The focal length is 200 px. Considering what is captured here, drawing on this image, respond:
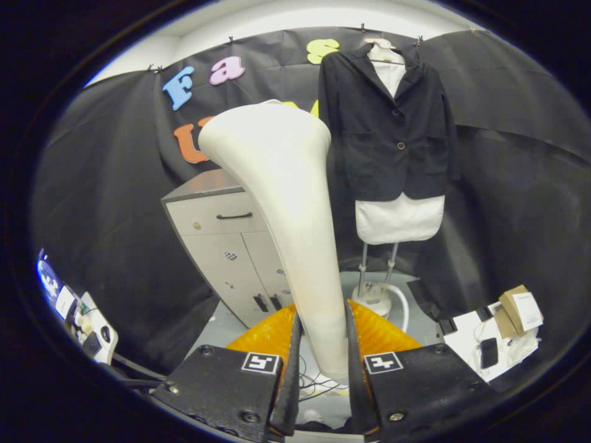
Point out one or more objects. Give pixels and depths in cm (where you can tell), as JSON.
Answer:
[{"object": "dark jacket", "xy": [389, 135], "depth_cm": 47.9}, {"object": "white hose", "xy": [406, 315]}, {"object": "white garment steamer", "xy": [288, 210]}, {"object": "white shirt", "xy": [400, 218], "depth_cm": 56.9}, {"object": "grey cabinet", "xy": [224, 245], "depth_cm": 63.3}, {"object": "cardboard box", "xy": [519, 311]}]

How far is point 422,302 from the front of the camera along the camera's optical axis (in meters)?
1.009

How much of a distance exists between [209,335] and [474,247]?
167.7cm

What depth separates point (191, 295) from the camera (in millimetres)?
1136

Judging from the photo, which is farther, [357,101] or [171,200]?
[171,200]

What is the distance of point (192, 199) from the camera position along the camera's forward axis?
533mm

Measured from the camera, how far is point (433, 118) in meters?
0.431

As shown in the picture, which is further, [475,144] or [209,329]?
[209,329]

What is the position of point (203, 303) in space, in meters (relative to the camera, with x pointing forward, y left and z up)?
(1.184, 0.682, -0.651)

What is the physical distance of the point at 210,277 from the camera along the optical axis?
730 mm

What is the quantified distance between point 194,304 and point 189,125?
1.306m

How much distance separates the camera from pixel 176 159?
961mm

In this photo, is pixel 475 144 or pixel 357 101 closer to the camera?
pixel 357 101

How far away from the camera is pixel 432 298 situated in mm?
958

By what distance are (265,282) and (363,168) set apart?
571mm

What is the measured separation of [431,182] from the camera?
50.8 cm

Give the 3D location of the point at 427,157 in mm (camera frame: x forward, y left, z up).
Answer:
(485, -400, 237)

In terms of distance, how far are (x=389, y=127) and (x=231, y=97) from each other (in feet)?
2.794
